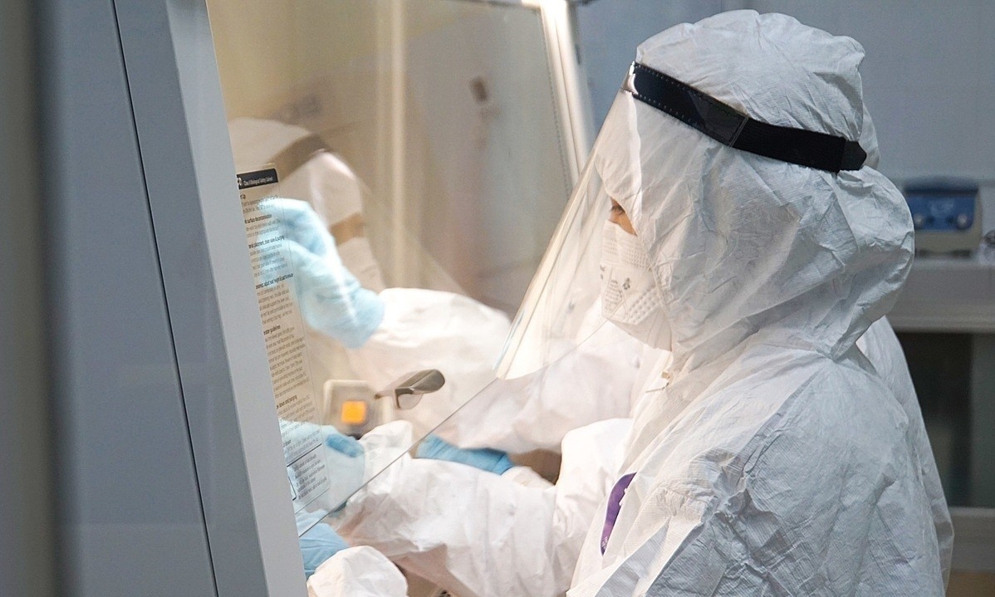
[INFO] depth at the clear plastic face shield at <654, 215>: 108.7 centimeters
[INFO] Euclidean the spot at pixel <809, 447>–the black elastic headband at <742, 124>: 27.7 centimeters
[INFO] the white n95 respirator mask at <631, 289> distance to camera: 115.7 centimeters
